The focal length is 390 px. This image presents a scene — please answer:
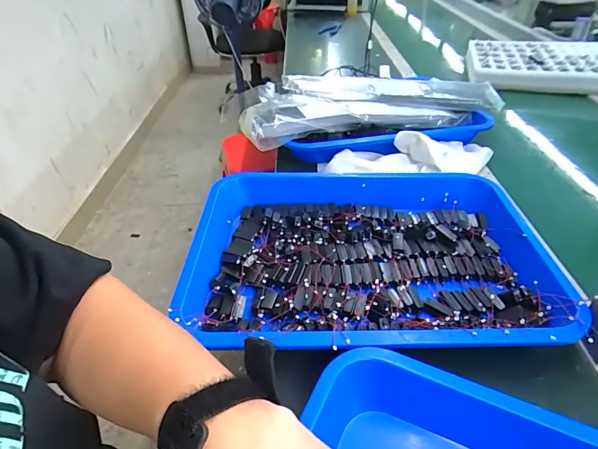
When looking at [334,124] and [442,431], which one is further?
[334,124]

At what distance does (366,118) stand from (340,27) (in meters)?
0.871

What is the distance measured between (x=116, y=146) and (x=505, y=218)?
176.3 cm

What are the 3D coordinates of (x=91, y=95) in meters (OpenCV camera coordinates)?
(-0.895, -0.557, 1.739)

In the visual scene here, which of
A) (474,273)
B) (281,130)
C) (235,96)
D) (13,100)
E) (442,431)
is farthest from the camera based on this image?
(235,96)

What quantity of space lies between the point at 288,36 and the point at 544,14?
37.99 inches

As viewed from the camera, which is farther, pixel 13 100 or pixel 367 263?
pixel 13 100

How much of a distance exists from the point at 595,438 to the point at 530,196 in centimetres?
48.1

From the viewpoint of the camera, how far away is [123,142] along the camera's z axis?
1.879 metres

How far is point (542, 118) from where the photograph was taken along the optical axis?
2.940 feet

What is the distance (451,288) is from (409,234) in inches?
3.23

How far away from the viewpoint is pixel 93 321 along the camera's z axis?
0.837 feet

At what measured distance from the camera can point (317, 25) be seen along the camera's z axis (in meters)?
1.341

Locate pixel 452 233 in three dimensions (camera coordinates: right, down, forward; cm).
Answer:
(17.8, 1.1, 44.2)

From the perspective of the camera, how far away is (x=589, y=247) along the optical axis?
0.647 meters

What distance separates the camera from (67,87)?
5.056 ft

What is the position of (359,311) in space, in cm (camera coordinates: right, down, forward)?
(5.9, 8.4, 37.5)

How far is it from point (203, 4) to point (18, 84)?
798mm

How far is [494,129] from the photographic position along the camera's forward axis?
654 mm

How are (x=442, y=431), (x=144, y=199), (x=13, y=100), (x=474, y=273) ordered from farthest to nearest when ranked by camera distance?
(x=144, y=199) → (x=13, y=100) → (x=474, y=273) → (x=442, y=431)

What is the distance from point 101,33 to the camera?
1.765 m

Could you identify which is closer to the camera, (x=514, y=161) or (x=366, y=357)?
(x=366, y=357)

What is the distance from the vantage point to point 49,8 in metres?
1.462
